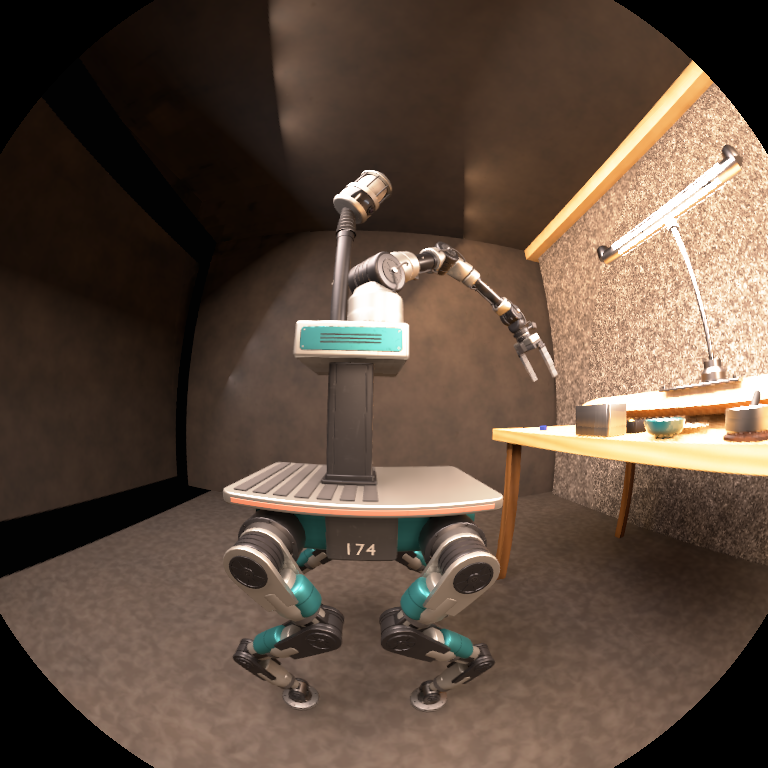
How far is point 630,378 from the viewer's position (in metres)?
1.337

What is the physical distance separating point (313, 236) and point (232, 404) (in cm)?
182.1

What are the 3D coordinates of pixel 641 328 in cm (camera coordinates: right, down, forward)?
(175.0, -37.7, 120.9)

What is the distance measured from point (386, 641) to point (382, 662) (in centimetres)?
45.4

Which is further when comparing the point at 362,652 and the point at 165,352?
the point at 165,352

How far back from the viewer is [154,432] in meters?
1.961

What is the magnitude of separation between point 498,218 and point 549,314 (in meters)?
1.092

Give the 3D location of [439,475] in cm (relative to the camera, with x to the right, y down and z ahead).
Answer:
(14.4, 23.7, 66.1)

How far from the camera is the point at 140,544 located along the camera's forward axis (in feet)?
2.801

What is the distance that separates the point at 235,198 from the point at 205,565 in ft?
8.924

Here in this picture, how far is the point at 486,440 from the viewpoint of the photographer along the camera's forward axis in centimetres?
225.5

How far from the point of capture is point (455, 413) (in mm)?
2268

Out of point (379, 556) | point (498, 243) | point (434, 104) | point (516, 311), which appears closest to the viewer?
point (379, 556)

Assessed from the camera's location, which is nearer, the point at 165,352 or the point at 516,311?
the point at 516,311

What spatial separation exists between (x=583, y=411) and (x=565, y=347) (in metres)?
1.953

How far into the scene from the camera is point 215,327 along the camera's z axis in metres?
2.242

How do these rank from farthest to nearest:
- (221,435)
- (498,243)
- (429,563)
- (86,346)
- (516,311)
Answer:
(498,243), (221,435), (86,346), (516,311), (429,563)

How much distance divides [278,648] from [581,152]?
9.304ft

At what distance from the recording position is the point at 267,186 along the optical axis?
1685 mm

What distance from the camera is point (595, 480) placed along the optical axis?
160.4cm

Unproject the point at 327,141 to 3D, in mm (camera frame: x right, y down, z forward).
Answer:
(-393, -1685, 1308)

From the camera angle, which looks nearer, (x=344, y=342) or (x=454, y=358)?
(x=344, y=342)

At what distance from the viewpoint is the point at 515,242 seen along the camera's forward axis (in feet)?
7.859
